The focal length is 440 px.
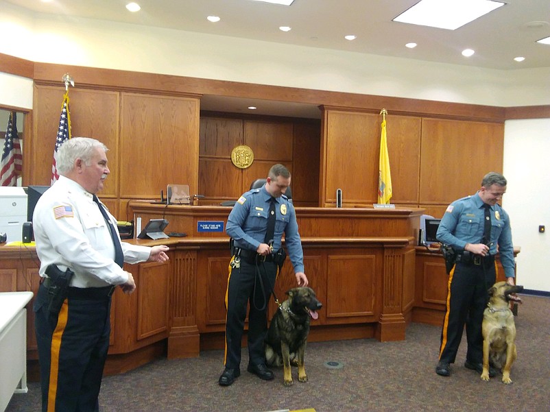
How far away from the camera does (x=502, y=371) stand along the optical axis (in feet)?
11.9

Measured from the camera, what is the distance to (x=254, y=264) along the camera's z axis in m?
3.33

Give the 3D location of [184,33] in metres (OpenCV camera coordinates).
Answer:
(-1.30, -2.48, 6.27)

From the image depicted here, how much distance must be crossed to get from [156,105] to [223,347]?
3706 millimetres

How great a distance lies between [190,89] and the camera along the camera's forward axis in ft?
20.9

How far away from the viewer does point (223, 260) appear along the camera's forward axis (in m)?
4.05

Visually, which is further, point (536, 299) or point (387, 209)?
point (536, 299)

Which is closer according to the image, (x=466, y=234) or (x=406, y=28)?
(x=466, y=234)

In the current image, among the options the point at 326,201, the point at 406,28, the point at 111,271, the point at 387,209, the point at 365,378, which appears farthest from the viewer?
the point at 326,201

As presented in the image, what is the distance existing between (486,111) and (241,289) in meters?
6.23

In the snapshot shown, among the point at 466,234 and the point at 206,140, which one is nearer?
the point at 466,234

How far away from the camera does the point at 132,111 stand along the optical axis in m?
6.18

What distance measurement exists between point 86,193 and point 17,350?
1466 millimetres

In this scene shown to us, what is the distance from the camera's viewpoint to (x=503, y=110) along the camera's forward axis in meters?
7.64

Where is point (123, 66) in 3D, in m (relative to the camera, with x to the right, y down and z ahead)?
(-2.11, -1.95, 6.09)

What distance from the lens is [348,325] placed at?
179 inches

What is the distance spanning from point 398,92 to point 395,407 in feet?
18.0

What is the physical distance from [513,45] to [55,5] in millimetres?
6353

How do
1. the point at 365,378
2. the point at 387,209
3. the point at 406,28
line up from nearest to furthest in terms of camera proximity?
the point at 365,378 < the point at 387,209 < the point at 406,28

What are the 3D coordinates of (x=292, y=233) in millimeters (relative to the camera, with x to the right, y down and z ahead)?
(144, 227, 3594)

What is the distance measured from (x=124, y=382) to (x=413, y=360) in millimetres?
2511

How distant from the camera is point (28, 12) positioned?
5.69m

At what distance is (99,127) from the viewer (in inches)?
239
